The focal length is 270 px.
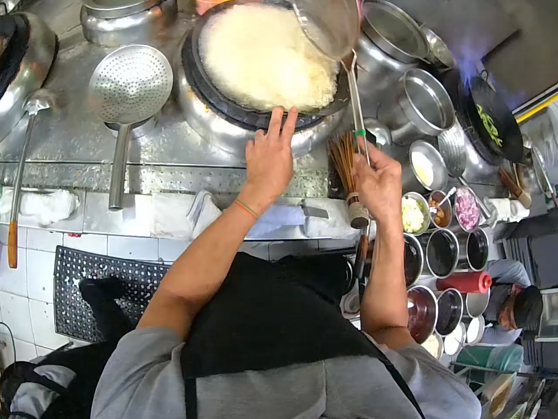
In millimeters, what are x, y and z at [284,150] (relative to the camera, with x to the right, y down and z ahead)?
(10, -104, 475)

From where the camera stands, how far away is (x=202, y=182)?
2.169 ft

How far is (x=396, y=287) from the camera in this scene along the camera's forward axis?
410 mm

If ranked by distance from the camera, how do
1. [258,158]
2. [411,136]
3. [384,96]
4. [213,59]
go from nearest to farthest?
1. [258,158]
2. [213,59]
3. [411,136]
4. [384,96]

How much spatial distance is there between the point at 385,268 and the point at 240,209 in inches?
10.11

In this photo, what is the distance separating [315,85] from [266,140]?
240mm

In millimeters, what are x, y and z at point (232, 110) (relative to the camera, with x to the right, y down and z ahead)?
(-112, -235, 609)

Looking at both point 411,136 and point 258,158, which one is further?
point 411,136

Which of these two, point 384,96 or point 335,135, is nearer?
point 335,135

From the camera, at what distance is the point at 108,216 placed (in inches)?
21.04

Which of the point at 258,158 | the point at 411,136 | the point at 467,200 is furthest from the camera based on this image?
the point at 411,136

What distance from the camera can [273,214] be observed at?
0.607m

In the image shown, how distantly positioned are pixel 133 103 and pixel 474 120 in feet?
4.010

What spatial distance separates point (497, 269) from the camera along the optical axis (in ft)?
3.209

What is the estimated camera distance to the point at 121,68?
1.841 ft

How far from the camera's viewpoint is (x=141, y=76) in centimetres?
59.9

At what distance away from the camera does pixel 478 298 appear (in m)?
0.679

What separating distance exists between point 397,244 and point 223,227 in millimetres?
279

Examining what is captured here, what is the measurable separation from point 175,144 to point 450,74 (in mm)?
1216

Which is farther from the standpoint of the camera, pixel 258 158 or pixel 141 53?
pixel 141 53

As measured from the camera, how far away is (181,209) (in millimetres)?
570

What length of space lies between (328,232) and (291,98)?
12.92 inches

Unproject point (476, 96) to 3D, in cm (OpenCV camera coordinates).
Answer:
(90.0, -49.2, 90.4)
